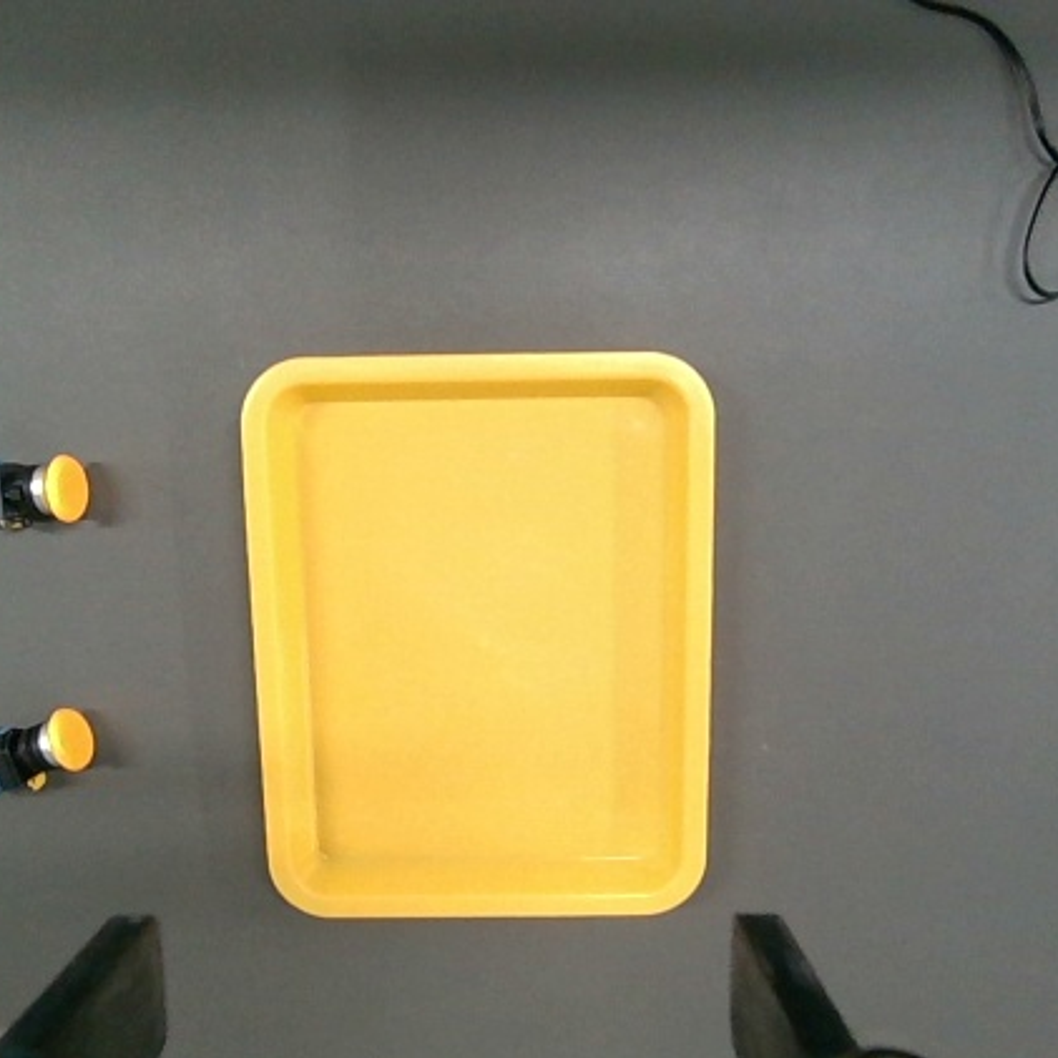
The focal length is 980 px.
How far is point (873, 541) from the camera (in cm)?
57.5
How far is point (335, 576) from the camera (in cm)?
58.6
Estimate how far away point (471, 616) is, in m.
0.588
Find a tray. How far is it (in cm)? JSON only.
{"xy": [481, 529], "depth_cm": 58.0}
